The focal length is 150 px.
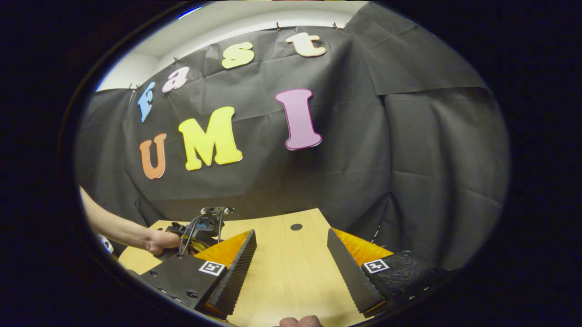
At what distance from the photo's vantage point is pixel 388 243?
61.1 cm

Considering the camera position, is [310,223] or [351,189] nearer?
[310,223]

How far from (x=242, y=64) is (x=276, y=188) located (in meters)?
0.795

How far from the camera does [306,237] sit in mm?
482

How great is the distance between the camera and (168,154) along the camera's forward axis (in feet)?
1.979

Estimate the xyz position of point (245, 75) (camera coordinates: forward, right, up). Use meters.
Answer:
(0.591, -0.244, 0.553)

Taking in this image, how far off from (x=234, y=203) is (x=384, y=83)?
1010 mm

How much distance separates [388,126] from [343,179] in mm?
383

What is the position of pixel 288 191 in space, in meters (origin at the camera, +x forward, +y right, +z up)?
(0.675, -0.014, -0.125)

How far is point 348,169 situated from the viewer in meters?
0.652

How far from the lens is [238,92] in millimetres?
602

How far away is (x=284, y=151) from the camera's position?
0.632 meters

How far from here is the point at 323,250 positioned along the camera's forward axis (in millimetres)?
396

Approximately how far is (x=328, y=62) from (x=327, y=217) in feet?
3.046

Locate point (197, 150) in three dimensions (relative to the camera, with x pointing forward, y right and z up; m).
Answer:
(0.624, -0.481, 0.104)

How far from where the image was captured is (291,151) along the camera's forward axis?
632 millimetres

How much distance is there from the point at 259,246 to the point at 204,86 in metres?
0.939

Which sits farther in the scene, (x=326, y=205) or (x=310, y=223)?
(x=326, y=205)

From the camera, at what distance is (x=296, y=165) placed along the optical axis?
2.127 feet

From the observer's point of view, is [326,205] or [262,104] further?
[326,205]

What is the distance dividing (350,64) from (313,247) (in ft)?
3.194
